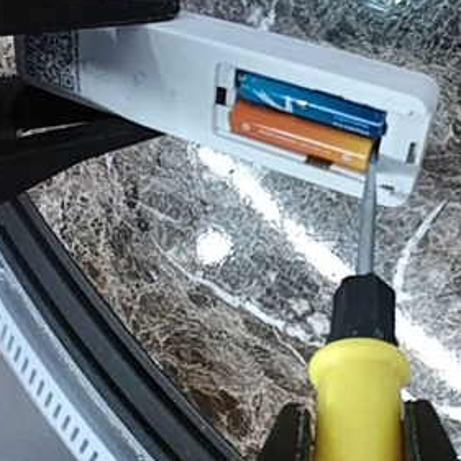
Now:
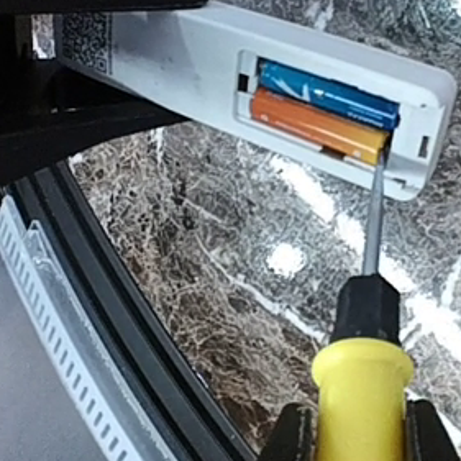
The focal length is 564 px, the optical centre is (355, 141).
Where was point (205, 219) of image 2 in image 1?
[160, 220]
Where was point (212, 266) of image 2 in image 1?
[170, 265]
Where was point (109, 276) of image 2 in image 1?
[64, 281]
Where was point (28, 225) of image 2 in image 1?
out of view
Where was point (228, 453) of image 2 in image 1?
[200, 443]
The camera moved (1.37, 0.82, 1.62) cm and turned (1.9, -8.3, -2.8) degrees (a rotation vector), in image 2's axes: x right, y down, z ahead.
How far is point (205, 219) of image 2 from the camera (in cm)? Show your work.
Same point in image 1: (160, 220)
Lens distortion: too large to triangulate
Estimated depth ≈ 29.4 cm
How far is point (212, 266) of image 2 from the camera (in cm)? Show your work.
Same point in image 1: (170, 265)
Lens distortion: too large to triangulate
Estimated depth ≈ 28.8 cm
